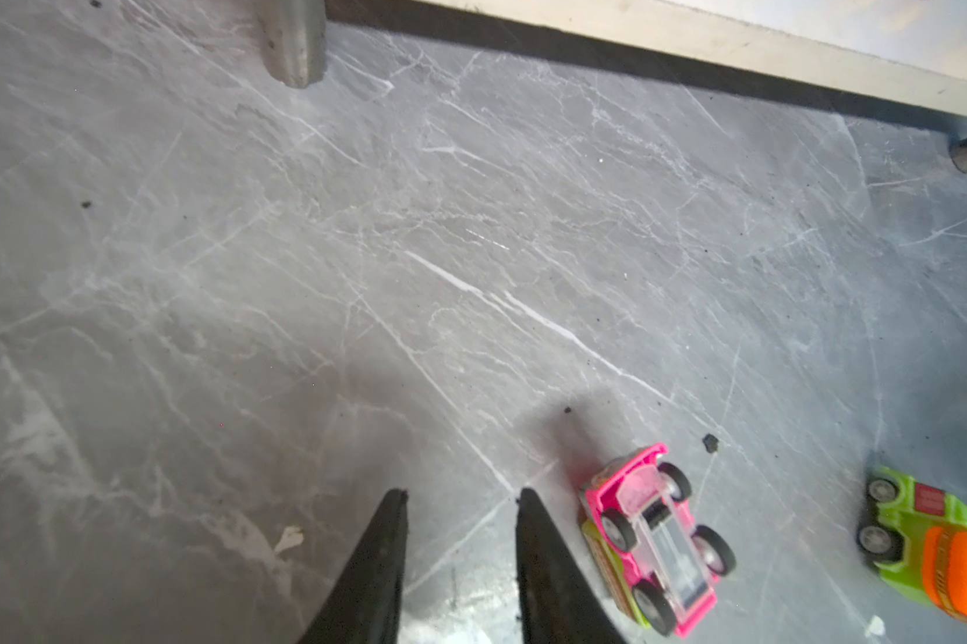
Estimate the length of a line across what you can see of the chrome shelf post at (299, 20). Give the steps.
Actual span: about 2.0 cm
Opposite edges: (263, 29), (325, 14)
Span in the image = sqrt((325 - 263)^2 + (29 - 14)^2) = 64 px
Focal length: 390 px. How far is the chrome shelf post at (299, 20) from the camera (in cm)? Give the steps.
Depth = focal length * actual span / span in the image = 390 * 2.0 / 64 = 12.2 cm
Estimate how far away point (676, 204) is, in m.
0.19
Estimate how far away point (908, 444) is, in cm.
20.4
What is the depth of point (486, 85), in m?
0.17
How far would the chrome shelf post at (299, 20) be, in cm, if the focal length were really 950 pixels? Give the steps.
Depth = focal length * actual span / span in the image = 950 * 2.0 / 64 = 29.7 cm
